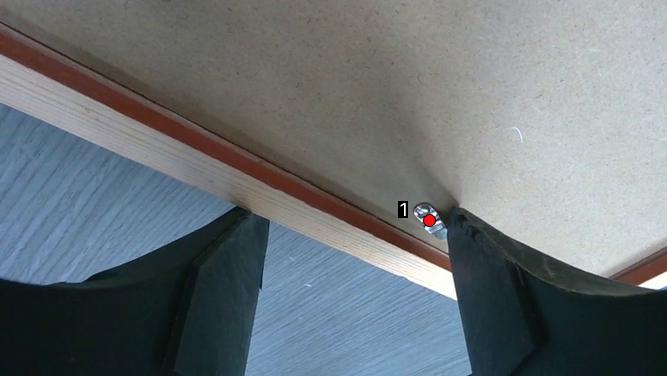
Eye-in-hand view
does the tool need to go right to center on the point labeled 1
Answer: yes
